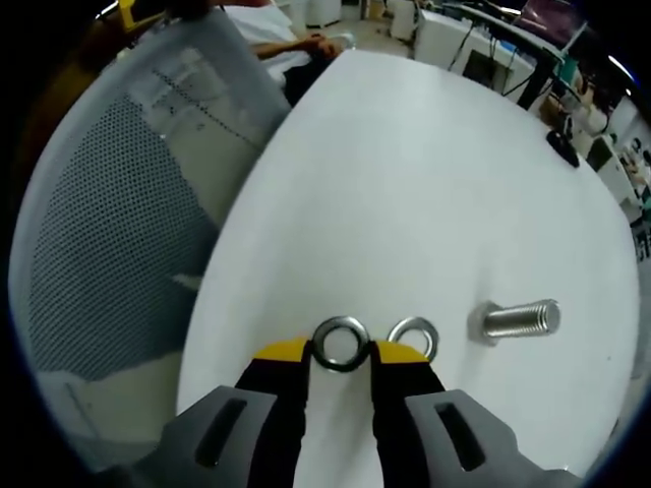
camera-to-washer near (x=340, y=327) distance - 0.126 metres
the surface at (x=406, y=317) ↔ the washer near (x=340, y=327) distance - 0.042 metres
viewer distance to the surface at (x=420, y=334) - 0.122 metres
farther target (the surface at (x=437, y=104), the surface at (x=470, y=374)) - The surface at (x=437, y=104)
Distance (the surface at (x=510, y=246), the surface at (x=470, y=374)) - 0.111 metres
farther object (the surface at (x=388, y=121) | the surface at (x=515, y=266)) - The surface at (x=388, y=121)
the surface at (x=406, y=317) z-depth - 0.127 metres
